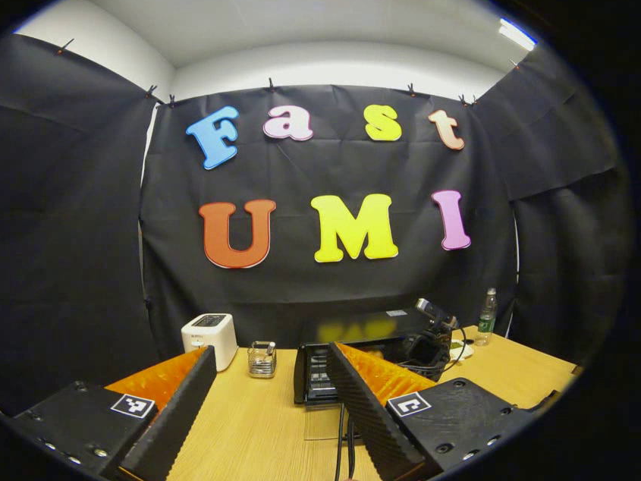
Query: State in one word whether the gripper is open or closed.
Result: Open
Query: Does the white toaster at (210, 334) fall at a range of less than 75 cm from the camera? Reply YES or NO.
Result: YES
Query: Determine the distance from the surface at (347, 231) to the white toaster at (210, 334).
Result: 62.4 cm
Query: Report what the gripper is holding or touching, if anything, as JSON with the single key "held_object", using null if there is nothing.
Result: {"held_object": null}
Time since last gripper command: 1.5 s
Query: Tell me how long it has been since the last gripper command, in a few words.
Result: 1.5 seconds
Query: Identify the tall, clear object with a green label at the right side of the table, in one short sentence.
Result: It is a plastic bottle.
